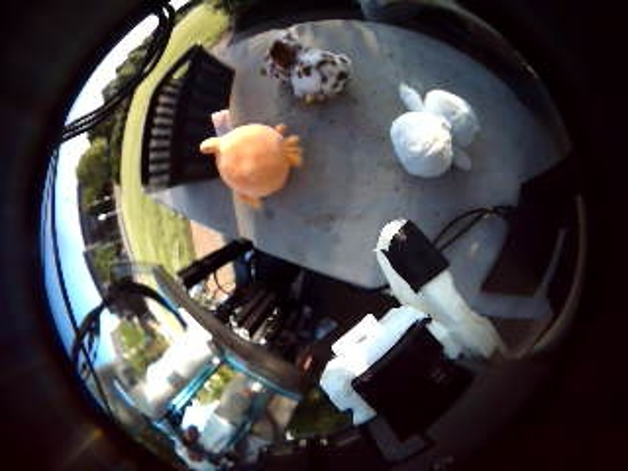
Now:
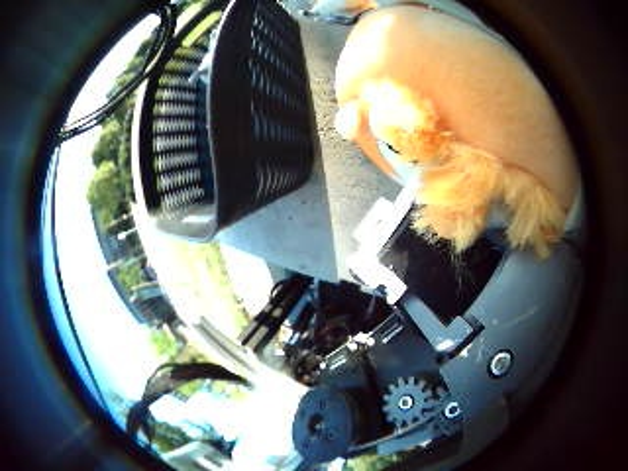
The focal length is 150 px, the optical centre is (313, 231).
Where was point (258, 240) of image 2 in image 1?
[202, 210]
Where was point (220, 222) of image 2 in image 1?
[170, 180]
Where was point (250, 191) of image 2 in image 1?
[181, 172]
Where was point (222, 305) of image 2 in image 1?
hidden
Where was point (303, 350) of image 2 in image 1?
[227, 305]
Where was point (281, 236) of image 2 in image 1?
[212, 207]
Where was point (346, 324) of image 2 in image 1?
[264, 290]
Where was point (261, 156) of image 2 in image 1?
[187, 160]
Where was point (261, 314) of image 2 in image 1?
[196, 262]
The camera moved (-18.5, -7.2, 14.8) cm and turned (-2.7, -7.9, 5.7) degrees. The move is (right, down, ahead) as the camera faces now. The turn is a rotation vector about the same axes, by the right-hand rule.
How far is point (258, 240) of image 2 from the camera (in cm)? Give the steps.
Match in image 1: (202, 210)
Lens distortion: too large to triangulate
Estimated depth ~ 30.0 cm
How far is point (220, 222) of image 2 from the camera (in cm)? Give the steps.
Match in image 1: (170, 180)
Lens distortion: too large to triangulate
Estimated depth ~ 7.6 cm
